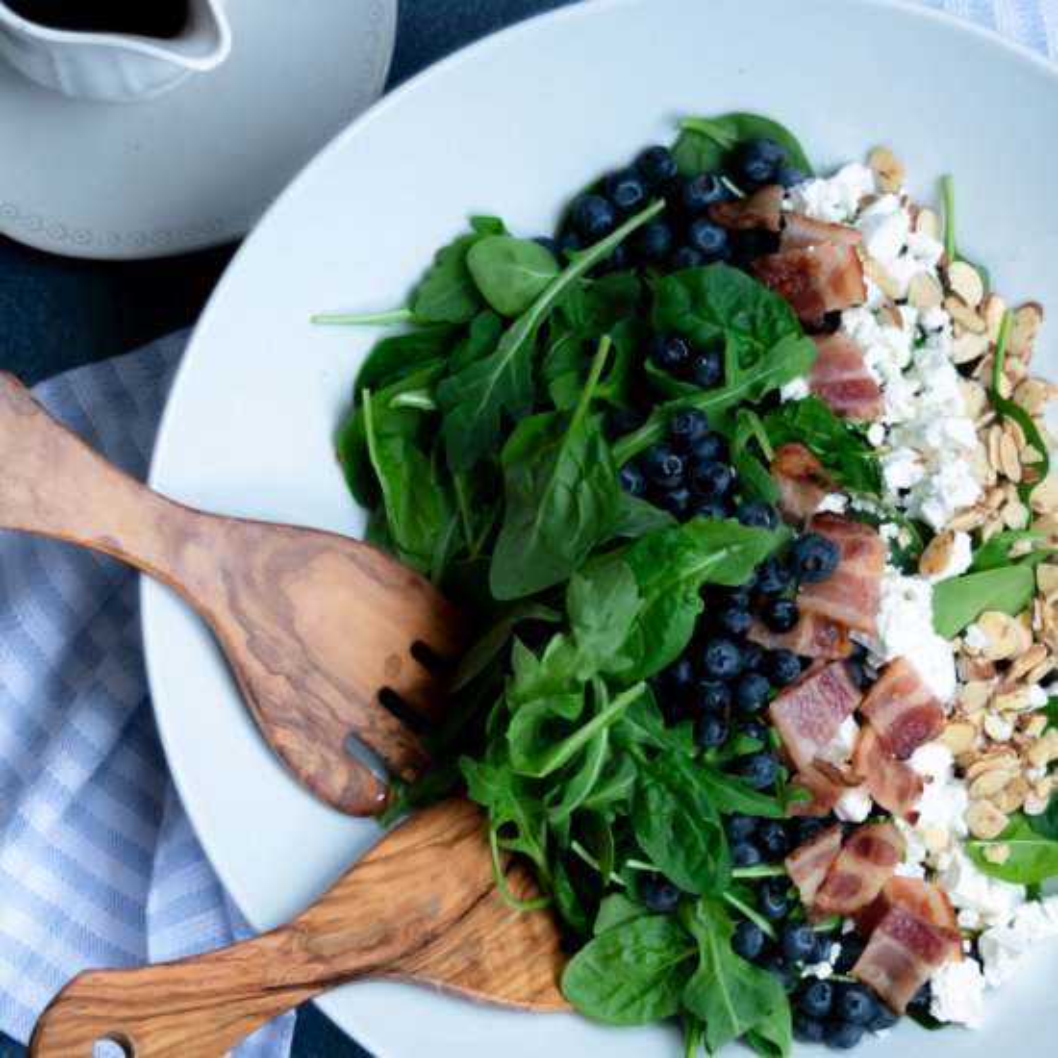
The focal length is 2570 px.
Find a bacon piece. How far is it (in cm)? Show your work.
Location: (849, 574)
Edge pixels: (847, 518), (847, 624)
Size in pixels = 624 − 518 = 106 px
True size ≈ 3.4 cm
Depth = focal length × true size / size in pixels = 2570 × 3.4 / 106 = 82.4 cm
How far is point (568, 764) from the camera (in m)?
0.807
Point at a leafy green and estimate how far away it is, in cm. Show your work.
Location: (726, 141)
Edge pixels: (676, 143), (797, 141)
Size in pixels = √((797 − 676)² + (143 − 141)²) = 121 px
True size ≈ 4.0 cm
Depth = focal length × true size / size in pixels = 2570 × 4.0 / 121 = 85.0 cm
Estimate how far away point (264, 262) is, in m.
0.820
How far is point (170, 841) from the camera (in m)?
0.913
